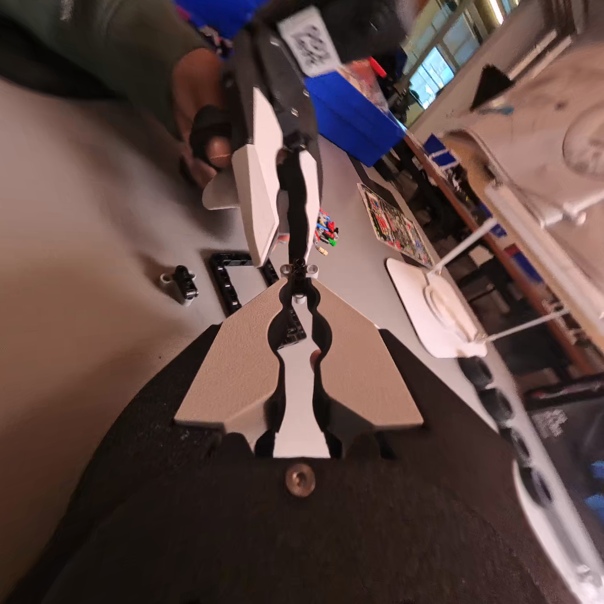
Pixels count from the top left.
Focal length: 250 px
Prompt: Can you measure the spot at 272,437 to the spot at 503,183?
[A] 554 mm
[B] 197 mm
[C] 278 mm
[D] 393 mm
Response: [D] 393 mm

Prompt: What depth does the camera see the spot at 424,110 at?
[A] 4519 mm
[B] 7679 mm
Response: [A] 4519 mm

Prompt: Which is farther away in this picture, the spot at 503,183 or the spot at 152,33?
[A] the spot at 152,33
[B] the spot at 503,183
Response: [B] the spot at 503,183

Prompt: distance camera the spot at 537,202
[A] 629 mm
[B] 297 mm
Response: [B] 297 mm

